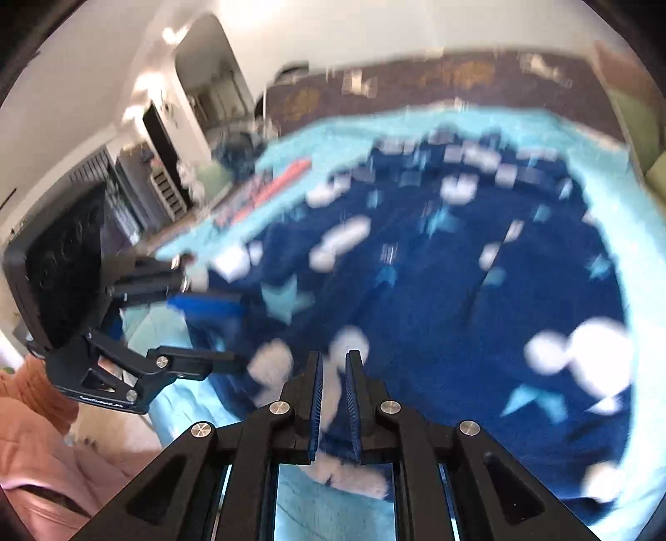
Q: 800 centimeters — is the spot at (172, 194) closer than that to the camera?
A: yes
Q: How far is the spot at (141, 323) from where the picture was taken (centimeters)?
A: 30.3 centimeters
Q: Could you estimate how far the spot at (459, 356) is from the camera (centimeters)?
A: 13.0 centimeters
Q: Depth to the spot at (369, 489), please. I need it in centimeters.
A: 10.4 centimeters
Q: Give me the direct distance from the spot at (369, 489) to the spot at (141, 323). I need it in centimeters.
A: 37.1 centimeters
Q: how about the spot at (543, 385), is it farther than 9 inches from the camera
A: no
